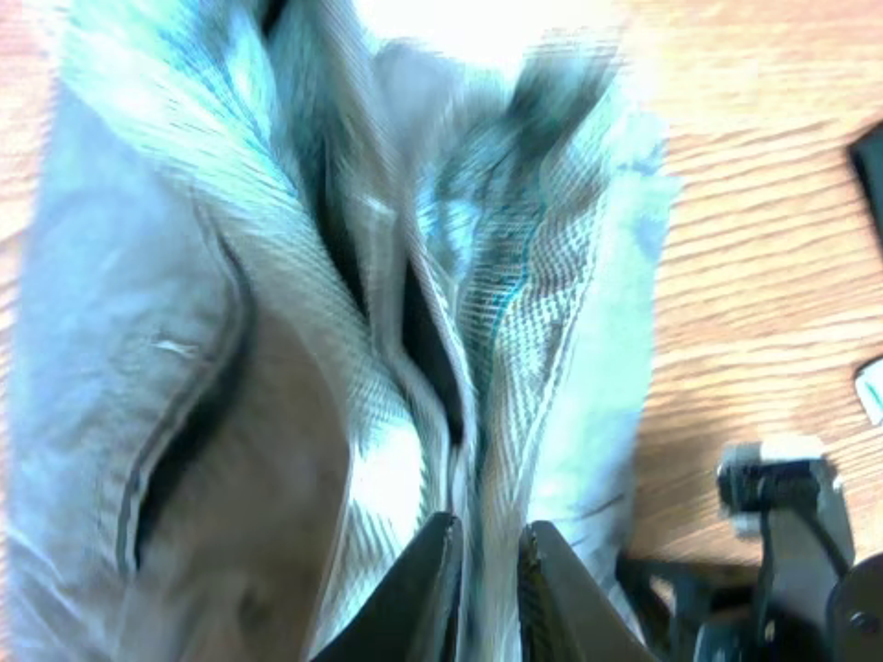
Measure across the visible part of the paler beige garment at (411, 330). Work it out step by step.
Real size ≈ 29.8 cm
Edge pixels: (17, 330), (650, 330)
Size in pixels = 650 - 17 = 633 px
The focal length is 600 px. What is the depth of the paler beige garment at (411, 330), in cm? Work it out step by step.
Depth = focal length × real size / size in pixels = 600 × 29.8 / 633 = 28.2 cm
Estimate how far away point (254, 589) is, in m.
0.274
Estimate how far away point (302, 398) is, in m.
0.271
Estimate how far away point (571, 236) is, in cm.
29.7
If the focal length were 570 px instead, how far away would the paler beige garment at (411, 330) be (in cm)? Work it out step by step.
Depth = focal length × real size / size in pixels = 570 × 29.8 / 633 = 26.8 cm
